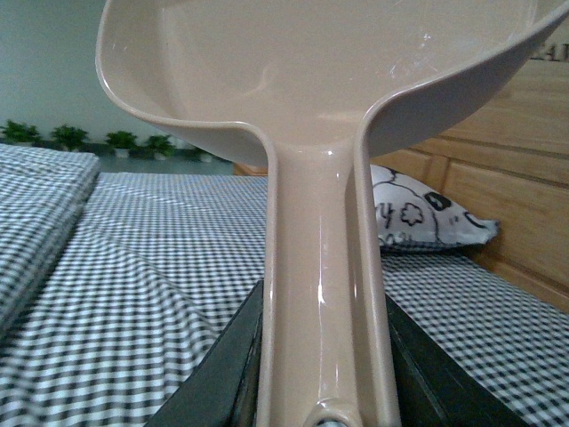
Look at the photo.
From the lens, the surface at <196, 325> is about 21.3 inches away.
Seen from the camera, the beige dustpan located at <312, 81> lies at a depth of 7.1 inches.
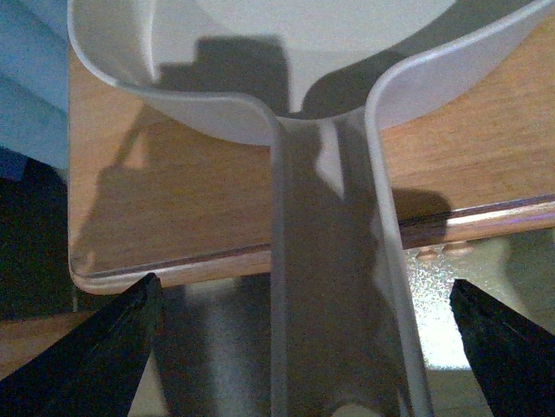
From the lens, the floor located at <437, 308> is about 24.3 inches away.
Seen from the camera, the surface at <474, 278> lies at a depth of 24.4 inches.
